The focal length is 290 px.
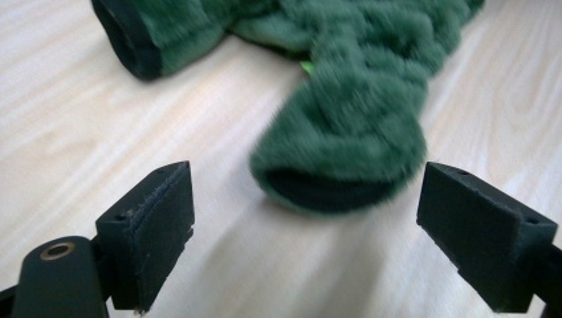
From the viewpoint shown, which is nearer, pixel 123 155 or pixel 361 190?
pixel 361 190

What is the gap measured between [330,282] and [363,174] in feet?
0.145

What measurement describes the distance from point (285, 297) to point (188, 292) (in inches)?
1.46

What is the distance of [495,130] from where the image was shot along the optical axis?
0.147 metres

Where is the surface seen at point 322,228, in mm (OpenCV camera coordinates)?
(18, 29, 122)

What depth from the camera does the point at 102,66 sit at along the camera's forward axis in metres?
0.166

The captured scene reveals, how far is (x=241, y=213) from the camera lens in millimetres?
124

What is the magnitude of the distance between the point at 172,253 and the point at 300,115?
65 millimetres

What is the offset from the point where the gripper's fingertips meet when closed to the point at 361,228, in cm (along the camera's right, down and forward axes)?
(2.4, 2.2, 0.8)

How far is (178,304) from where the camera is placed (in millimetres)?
107

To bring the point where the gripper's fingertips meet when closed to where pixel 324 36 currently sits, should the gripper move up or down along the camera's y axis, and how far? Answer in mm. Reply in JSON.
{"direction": "up", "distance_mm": 63}

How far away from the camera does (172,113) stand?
15.0cm

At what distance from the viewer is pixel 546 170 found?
5.37 inches

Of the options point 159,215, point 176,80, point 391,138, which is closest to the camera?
point 159,215

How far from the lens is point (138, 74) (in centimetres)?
15.2

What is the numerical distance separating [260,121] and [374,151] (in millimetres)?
64

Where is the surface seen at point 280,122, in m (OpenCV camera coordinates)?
(0.000, -0.014, 0.109)

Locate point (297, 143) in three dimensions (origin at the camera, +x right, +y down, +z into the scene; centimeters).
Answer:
(0.6, -0.6, 10.4)

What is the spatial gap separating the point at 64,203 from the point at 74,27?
0.125 m

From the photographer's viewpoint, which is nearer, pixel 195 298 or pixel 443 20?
pixel 195 298

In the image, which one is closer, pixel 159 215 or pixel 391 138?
pixel 159 215

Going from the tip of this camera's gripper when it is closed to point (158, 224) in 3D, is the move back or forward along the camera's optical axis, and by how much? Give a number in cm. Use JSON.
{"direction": "back", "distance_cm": 4.6}

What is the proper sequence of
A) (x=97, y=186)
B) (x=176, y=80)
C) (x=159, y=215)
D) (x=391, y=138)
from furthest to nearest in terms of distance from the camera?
(x=176, y=80), (x=97, y=186), (x=391, y=138), (x=159, y=215)

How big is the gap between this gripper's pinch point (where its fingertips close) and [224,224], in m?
0.040

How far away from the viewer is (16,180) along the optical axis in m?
0.131

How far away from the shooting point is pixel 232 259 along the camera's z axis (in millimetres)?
115

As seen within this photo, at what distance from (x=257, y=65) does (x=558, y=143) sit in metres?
0.162
